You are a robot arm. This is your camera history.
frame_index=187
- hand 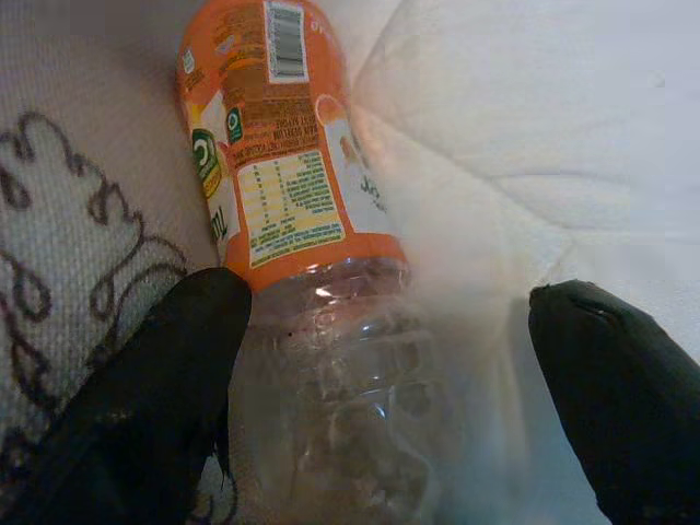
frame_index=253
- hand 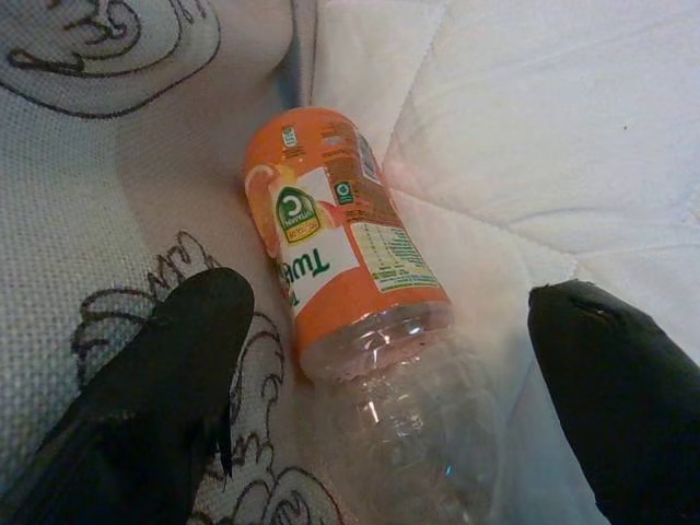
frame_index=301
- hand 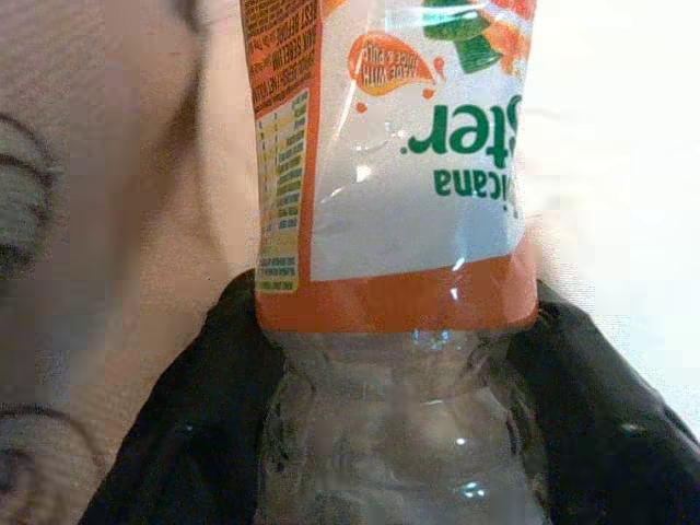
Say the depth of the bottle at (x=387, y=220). ~6.2 centimetres
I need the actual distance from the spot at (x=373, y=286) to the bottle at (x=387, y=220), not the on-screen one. ~0.9 centimetres
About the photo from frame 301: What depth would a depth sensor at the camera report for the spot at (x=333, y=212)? ~6.2 centimetres
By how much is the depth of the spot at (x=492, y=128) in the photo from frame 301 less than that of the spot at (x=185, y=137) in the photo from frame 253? 6.6 centimetres
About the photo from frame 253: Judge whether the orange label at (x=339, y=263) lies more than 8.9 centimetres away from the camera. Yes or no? yes
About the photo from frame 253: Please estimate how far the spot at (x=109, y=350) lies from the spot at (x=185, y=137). ~7.3 centimetres
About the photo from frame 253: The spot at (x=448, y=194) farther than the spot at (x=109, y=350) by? ~9.4 centimetres
